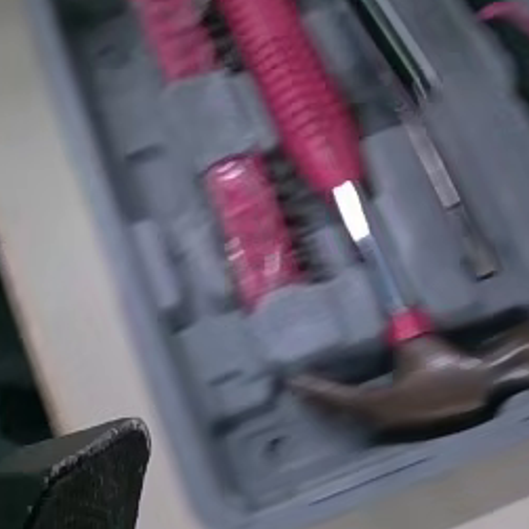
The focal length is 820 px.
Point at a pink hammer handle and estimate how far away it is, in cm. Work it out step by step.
Pixel: (320, 135)
Edge pixels: (255, 75), (314, 48)
Apparent size = sqrt((314 - 255)**2 + (75 - 48)**2) = 65 px
Real size ~ 2.1 cm
Distance = focal length * real size / apparent size = 820 * 2.1 / 65 = 26.5 cm
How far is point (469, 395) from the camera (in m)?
0.222
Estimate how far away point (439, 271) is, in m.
0.239
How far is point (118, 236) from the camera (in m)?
0.240
